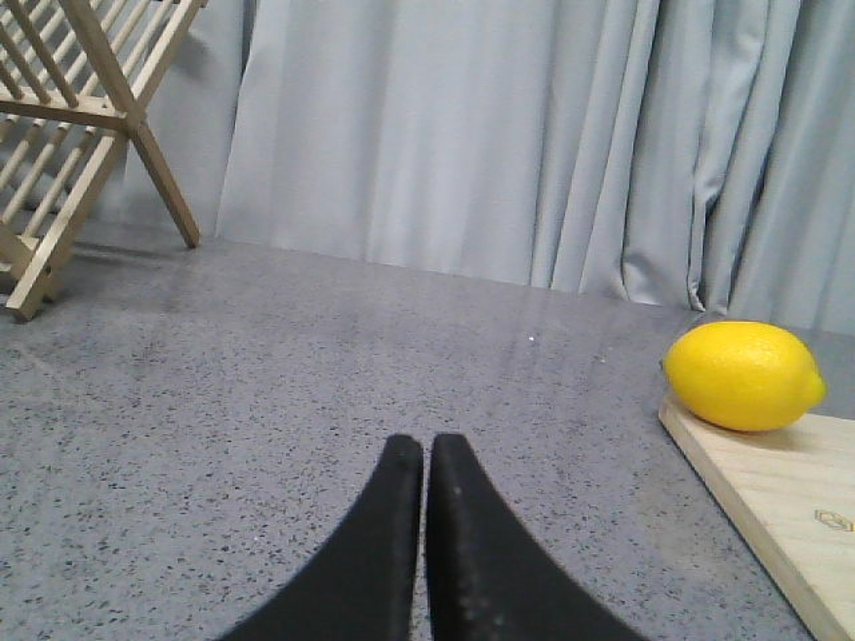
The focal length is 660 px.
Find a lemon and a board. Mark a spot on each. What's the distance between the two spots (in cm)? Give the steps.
Lemon: pixel (743, 374), depth ≈ 37.9 cm
Board: pixel (782, 484), depth ≈ 34.9 cm
Gap in the image plane ≈ 5.4 cm
Depth gap = 37.9 - 34.9 = 3.0 cm
Straight-line distance = √(gap in the image plane² + depth gap²) = √(5.4² + 3.0²) = 6.2 cm
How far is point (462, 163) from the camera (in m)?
0.755
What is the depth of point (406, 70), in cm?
75.5
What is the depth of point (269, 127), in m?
0.741
